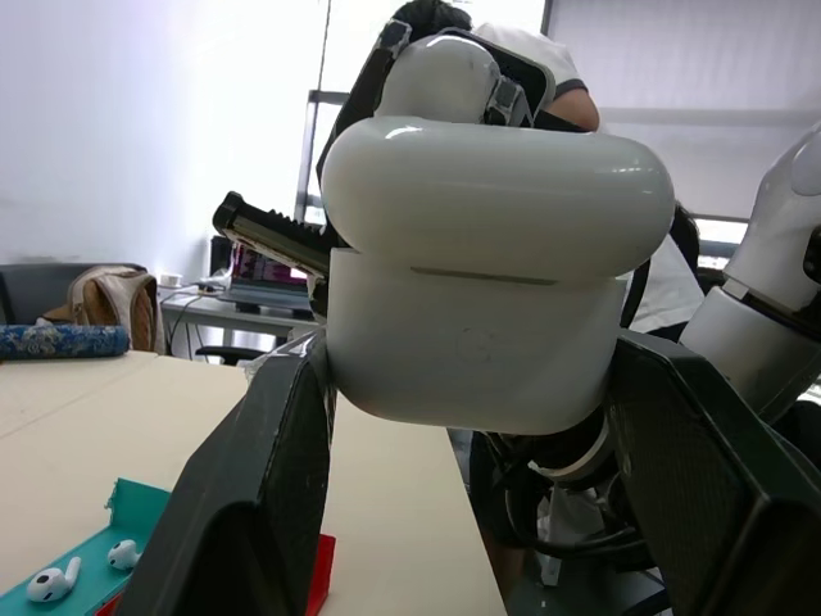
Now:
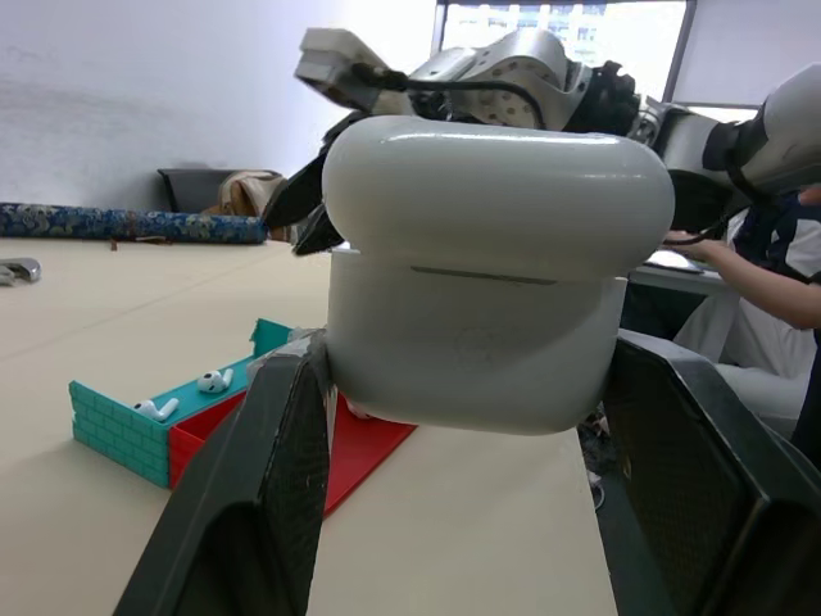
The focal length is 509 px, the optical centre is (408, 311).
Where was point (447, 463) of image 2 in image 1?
out of view
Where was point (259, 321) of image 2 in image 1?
[119, 482]
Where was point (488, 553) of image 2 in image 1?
out of view
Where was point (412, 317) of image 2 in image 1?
moved
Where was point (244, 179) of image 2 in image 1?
[101, 276]
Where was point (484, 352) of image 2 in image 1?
moved
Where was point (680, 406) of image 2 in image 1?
on the gripper
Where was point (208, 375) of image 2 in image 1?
[45, 579]
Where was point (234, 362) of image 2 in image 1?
[82, 541]
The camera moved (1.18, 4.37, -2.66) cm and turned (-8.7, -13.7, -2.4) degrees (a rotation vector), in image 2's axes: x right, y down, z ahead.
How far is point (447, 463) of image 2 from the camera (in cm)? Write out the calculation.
In image 1: out of view, so can't triangulate
Depth by eye ~ 30.1 cm
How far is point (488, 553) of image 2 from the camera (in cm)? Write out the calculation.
In image 1: out of view, so can't triangulate
Depth by eye ~ 23.5 cm
